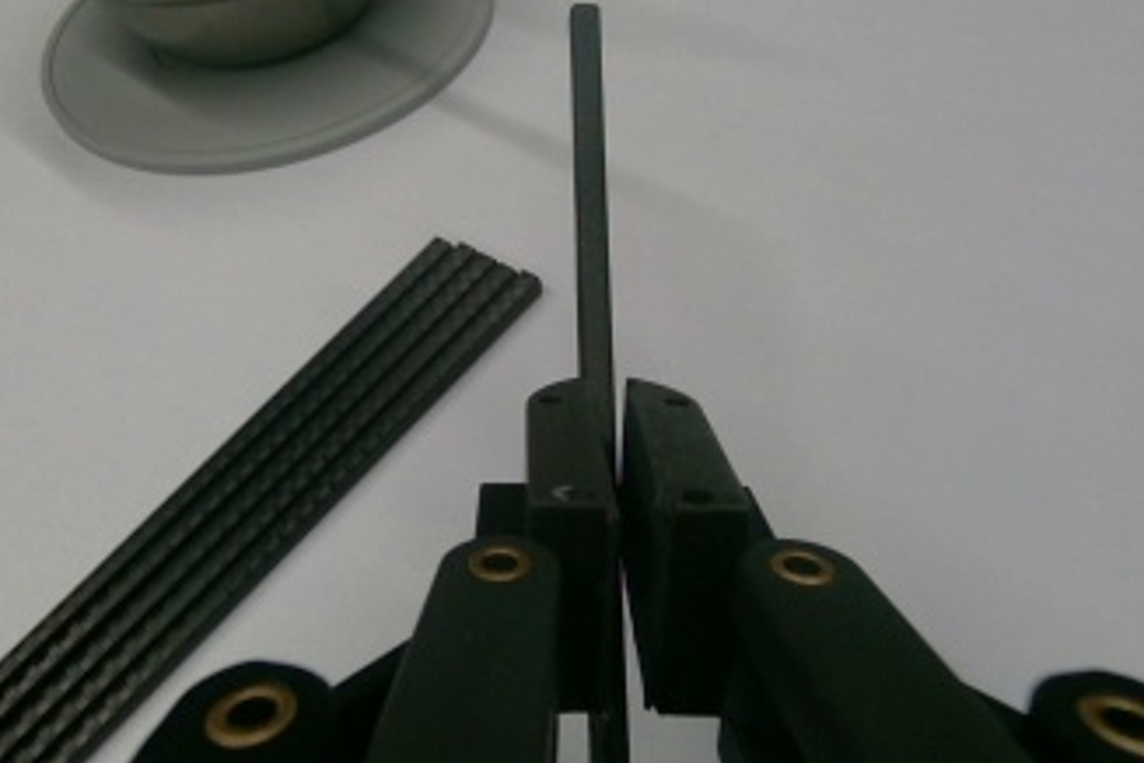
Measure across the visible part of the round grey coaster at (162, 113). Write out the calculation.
Actual size: about 14.5 cm
Edge pixels: (48, 96), (472, 52)
Size in the image = sqrt((472 - 48)^2 + (96 - 52)^2) = 426 px
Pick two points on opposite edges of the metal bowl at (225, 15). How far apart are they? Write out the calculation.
Actual size: about 7.3 cm
Edge pixels: (117, 15), (358, 15)
Size in the image = 358 - 117 = 241 px
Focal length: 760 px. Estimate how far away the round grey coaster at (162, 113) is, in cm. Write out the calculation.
Depth = focal length * actual size / size in the image = 760 * 14.5 / 426 = 25.9 cm
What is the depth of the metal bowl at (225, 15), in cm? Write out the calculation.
Depth = focal length * actual size / size in the image = 760 * 7.3 / 241 = 23.0 cm
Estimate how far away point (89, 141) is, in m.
0.240
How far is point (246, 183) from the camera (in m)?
0.228
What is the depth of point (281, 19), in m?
0.233
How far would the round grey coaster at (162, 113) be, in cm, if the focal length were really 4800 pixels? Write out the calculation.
Depth = focal length * actual size / size in the image = 4800 * 14.5 / 426 = 163.4 cm
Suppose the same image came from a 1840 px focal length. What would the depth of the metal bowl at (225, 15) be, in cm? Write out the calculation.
Depth = focal length * actual size / size in the image = 1840 * 7.3 / 241 = 55.7 cm
